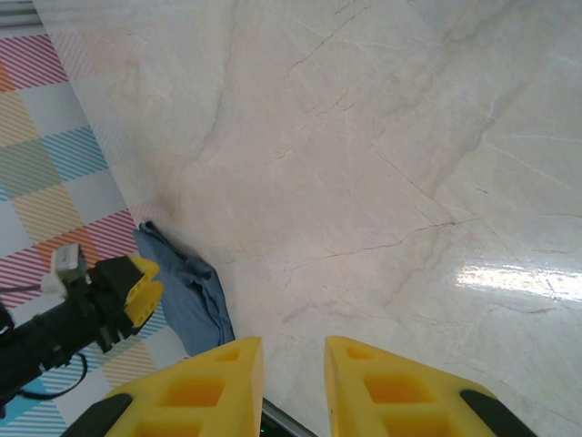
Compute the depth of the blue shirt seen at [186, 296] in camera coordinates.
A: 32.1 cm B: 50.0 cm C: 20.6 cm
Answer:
B: 50.0 cm
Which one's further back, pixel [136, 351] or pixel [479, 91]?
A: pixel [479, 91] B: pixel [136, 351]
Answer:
B: pixel [136, 351]
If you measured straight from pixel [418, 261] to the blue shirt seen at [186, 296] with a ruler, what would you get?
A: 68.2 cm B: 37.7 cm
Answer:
B: 37.7 cm
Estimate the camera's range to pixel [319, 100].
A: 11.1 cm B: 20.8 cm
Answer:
B: 20.8 cm
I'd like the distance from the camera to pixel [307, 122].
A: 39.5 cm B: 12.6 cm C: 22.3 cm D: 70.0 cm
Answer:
C: 22.3 cm
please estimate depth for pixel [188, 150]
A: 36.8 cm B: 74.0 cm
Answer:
A: 36.8 cm
